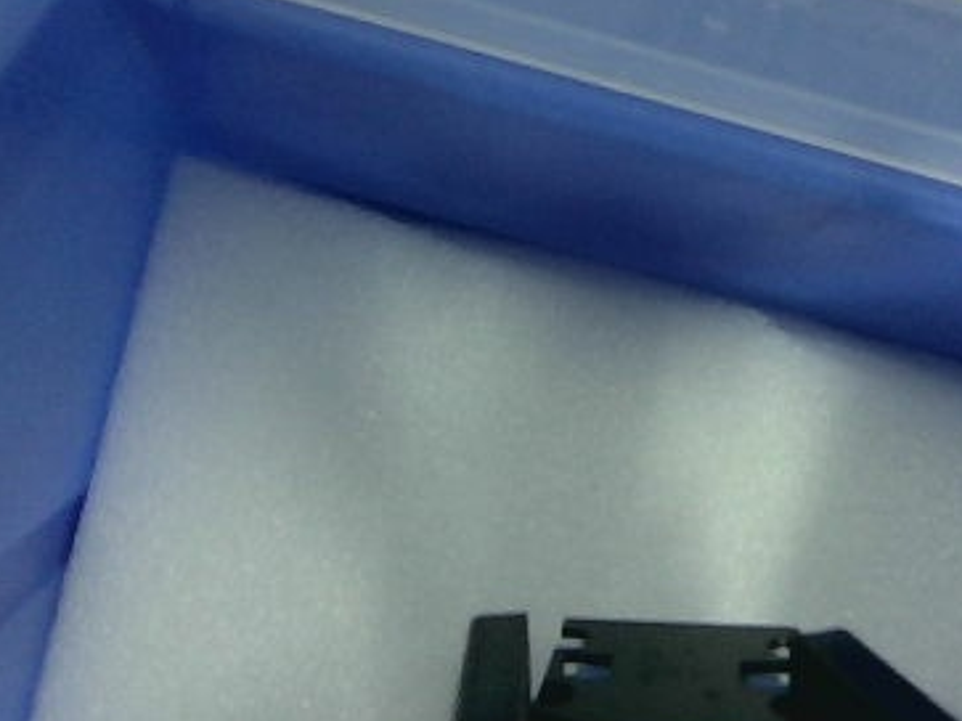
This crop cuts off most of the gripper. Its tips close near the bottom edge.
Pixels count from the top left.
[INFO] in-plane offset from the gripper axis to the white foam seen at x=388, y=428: Left: 4.0 cm and up: 2.9 cm.
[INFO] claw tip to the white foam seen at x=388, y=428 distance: 5.4 cm.
